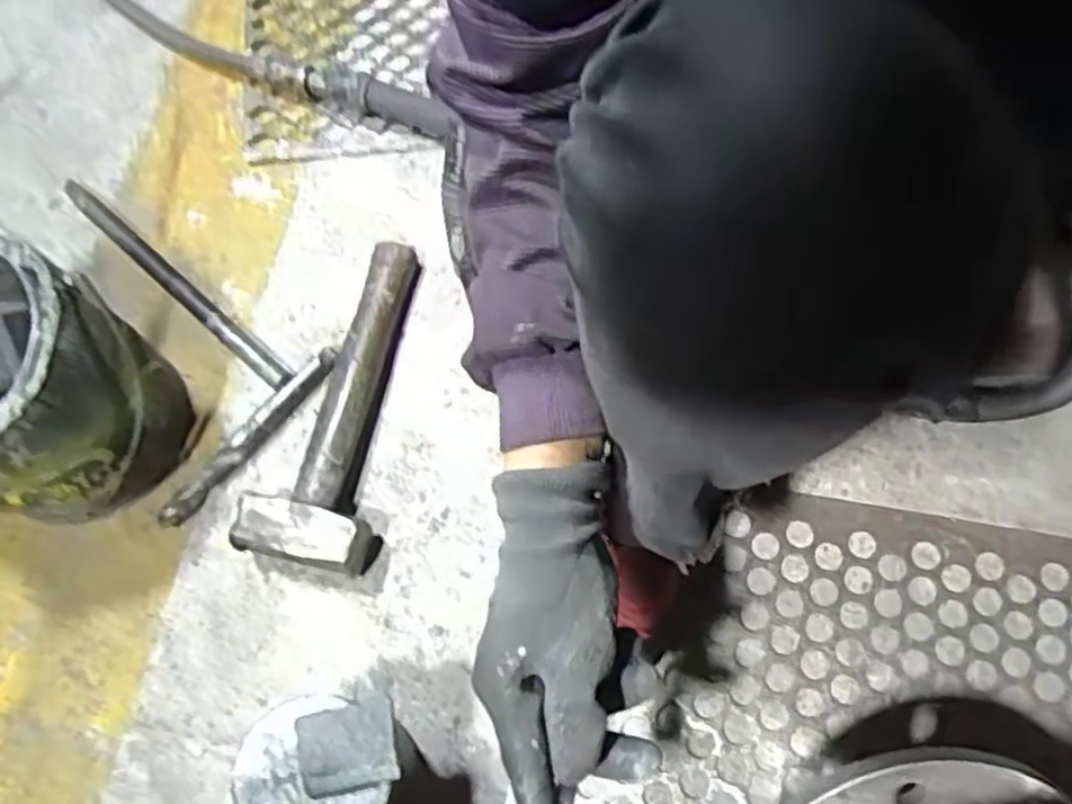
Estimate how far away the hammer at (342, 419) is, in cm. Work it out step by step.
Edges: (383, 241), (302, 566)
True span across the view: about 25.1 cm
Span in pixels = sqrt((383 - 302)^2 + (566 - 241)^2) = 335 px
Focal length: about 810 px
Depth = focal length * true span / span in pixels = 810 * 25.1 / 335 = 60.7 cm
